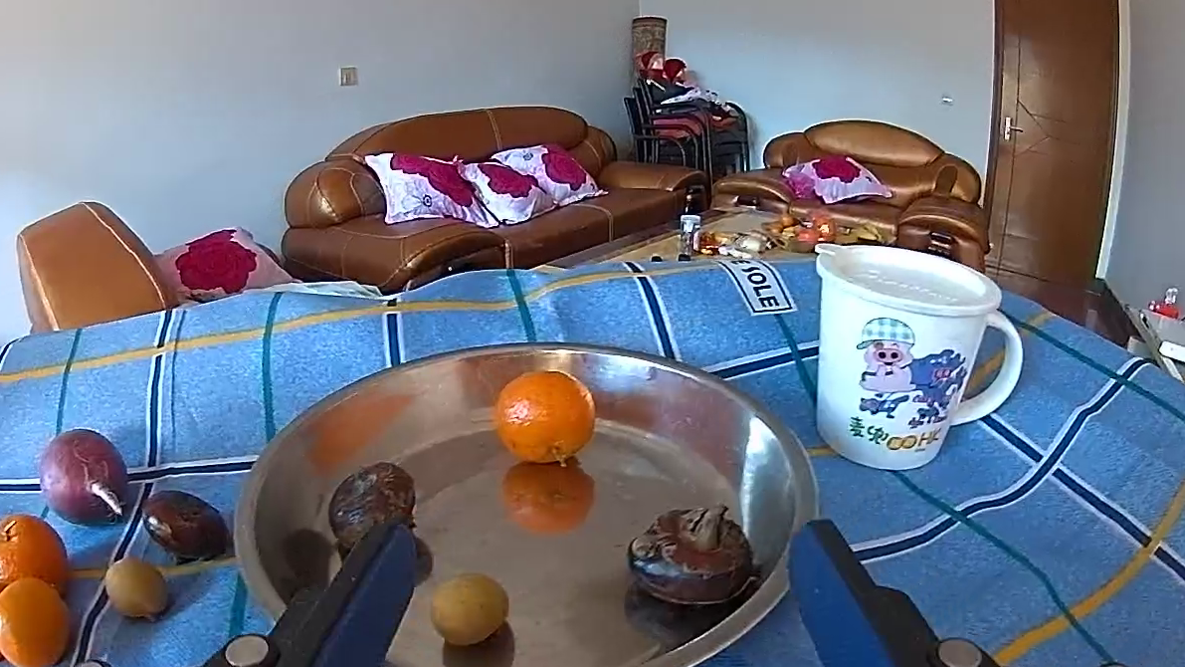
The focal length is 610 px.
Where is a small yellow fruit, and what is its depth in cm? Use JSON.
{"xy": [468, 607], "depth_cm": 19.0}
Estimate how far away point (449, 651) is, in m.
0.195
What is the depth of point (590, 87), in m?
3.864
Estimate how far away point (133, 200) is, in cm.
181.6
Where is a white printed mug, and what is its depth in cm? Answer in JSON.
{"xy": [903, 320], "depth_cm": 25.1}
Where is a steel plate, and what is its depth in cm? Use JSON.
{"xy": [678, 436], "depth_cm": 31.0}
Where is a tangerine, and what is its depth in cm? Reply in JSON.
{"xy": [544, 414], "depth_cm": 28.5}
